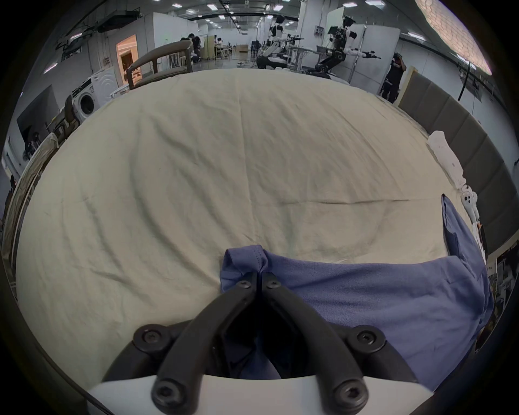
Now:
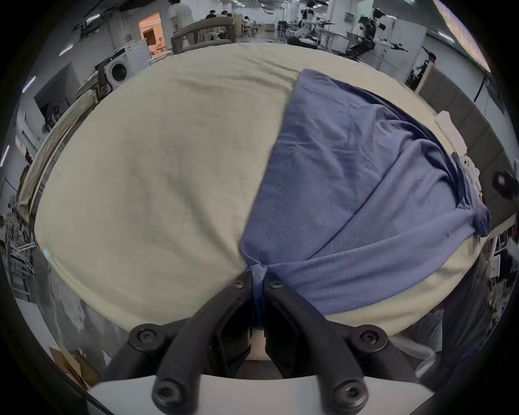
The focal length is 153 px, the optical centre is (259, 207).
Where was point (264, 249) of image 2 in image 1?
moved
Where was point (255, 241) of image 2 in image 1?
moved
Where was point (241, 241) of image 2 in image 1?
moved
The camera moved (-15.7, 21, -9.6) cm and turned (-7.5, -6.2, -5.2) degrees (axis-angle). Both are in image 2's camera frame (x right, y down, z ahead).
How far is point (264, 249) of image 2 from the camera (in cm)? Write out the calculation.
Same point in image 1: it moved, so can't triangulate
Depth ≈ 11.6 cm
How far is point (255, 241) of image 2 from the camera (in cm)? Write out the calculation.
Same point in image 1: it moved, so can't triangulate
Depth ≈ 11.9 cm
